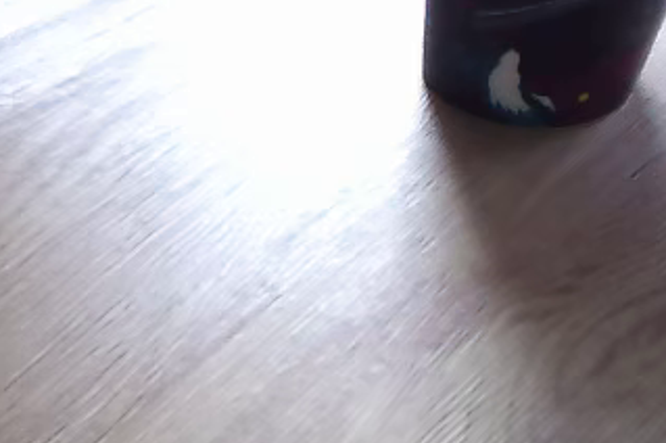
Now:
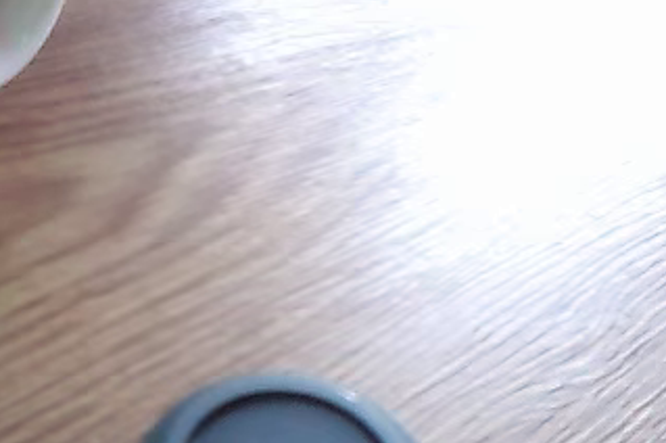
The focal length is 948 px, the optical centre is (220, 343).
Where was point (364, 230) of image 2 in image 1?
out of view
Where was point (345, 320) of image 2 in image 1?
out of view
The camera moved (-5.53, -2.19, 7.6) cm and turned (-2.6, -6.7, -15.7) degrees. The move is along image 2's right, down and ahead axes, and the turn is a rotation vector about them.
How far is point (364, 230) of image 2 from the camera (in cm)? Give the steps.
Match in image 1: out of view, so can't triangulate
Estimated depth ≈ 19.0 cm
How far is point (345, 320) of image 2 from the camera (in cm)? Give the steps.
Match in image 1: out of view, so can't triangulate
Estimated depth ≈ 17.5 cm
